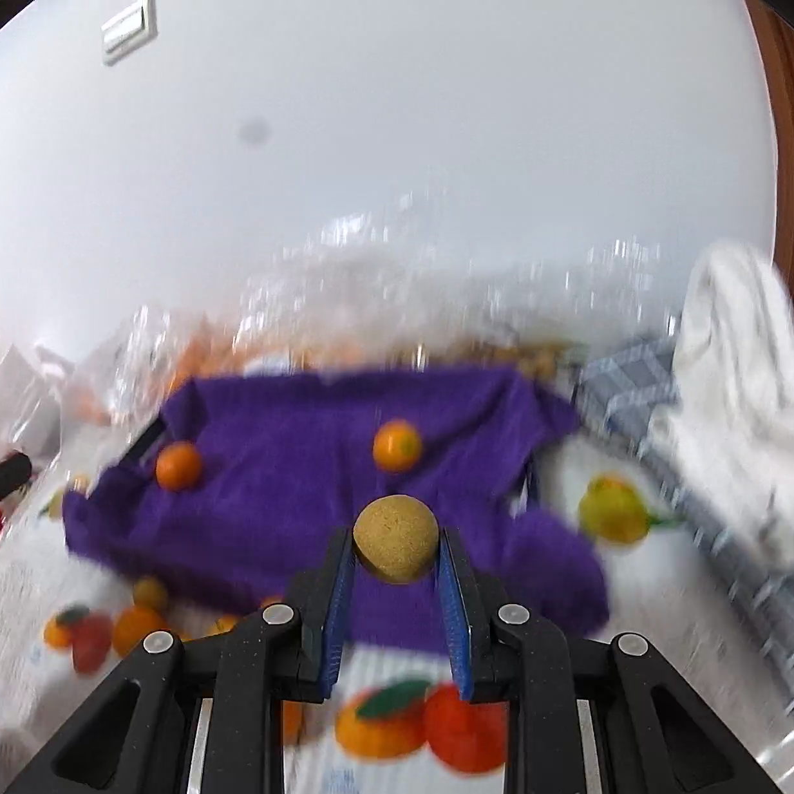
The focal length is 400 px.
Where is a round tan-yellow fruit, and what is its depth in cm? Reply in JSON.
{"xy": [397, 538], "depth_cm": 11.4}
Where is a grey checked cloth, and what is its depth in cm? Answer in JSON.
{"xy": [639, 393], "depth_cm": 25.6}
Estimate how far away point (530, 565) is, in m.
0.17
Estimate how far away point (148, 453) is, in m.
0.31
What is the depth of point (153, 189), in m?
0.35
